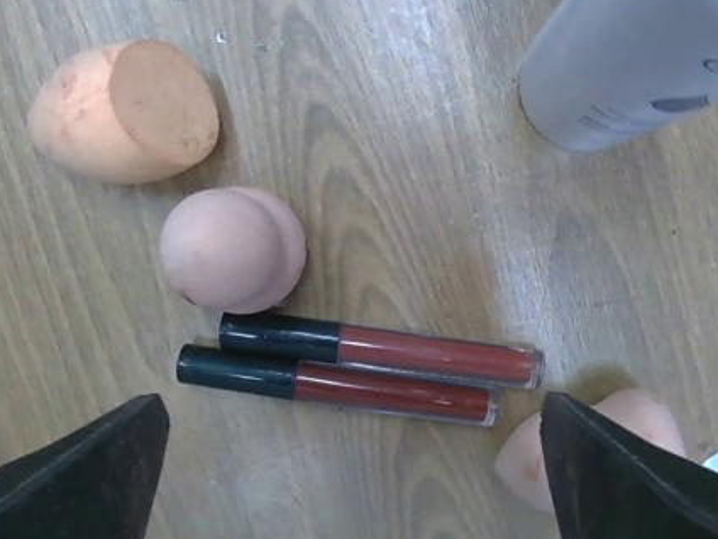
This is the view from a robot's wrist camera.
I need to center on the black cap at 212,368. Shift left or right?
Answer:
left
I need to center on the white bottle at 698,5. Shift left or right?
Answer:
right
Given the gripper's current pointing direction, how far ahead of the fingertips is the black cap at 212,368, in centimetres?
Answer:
4.5
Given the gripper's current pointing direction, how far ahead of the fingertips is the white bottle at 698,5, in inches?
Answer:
0.7
